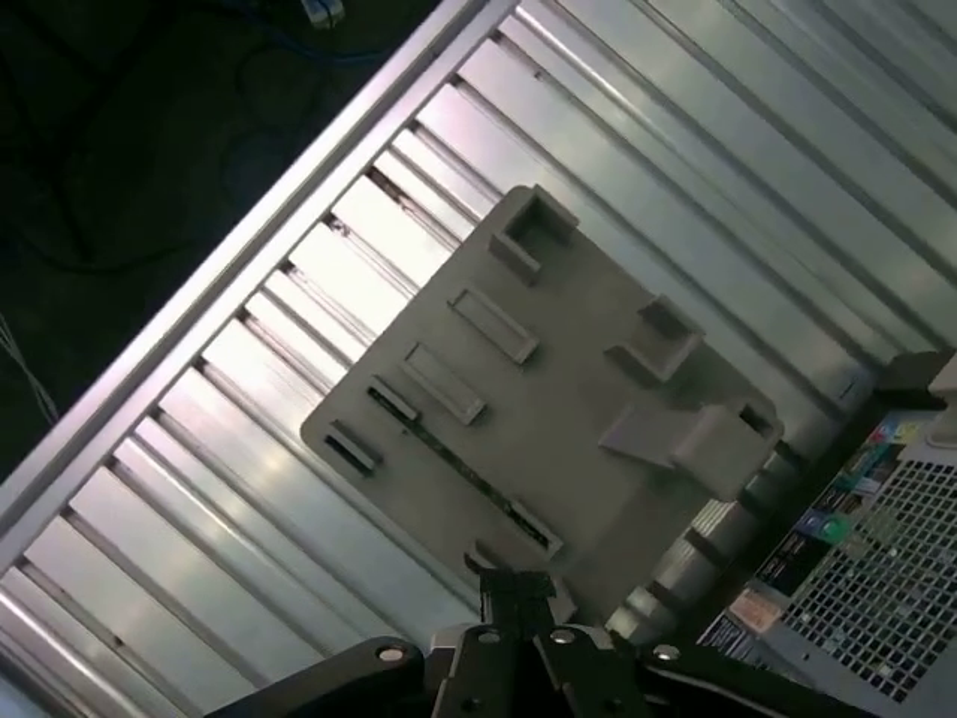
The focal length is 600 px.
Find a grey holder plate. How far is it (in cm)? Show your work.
Location: (583, 376)
Edge pixels: (408, 302), (675, 540)
Size in the image = sqrt((675 - 408)^2 + (540 - 302)^2) = 358 px
Actual size: about 21.7 cm
Distance = focal length * actual size / size in the image = 600 * 21.7 / 358 = 36.4 cm
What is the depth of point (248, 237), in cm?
36.3
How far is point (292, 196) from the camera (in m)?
0.365
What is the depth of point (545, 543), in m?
0.338
